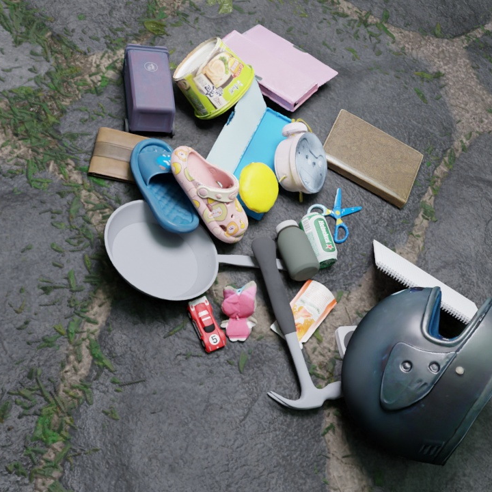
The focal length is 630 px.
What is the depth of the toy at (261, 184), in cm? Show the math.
Edge pixels: (259, 162), (259, 213)
Physical span parallel to the image plane ≈ 9.4 cm
Span in the image = 213 − 162 = 51 px
Distance from the camera = focal length × physical span / span in the image = 630 × 9.4 / 51 = 116.1 cm
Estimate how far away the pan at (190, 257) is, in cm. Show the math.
Edge pixels: (119, 206), (256, 267)
Physical span parallel to the image plane ≈ 26.3 cm
Span in the image = √((256 − 119)² + (267 − 206)²) = 150 px
Distance from the camera = focal length × physical span / span in the image = 630 × 26.3 / 150 = 110.5 cm
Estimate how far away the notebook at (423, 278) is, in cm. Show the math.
Edge pixels: (373, 252), (474, 316)
Physical span parallel to the image plane ≈ 22.5 cm
Span in the image = √((474 − 373)² + (316 − 252)²) = 120 px
Distance from the camera = focal length × physical span / span in the image = 630 × 22.5 / 120 = 118.1 cm
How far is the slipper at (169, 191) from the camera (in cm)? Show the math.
Edge pixels: (143, 139), (180, 233)
Physical span parallel to the image plane ≈ 17.7 cm
Span in the image = √((180 − 143)² + (233 − 139)²) = 101 px
Distance from the camera = focal length × physical span / span in the image = 630 × 17.7 / 101 = 110.4 cm
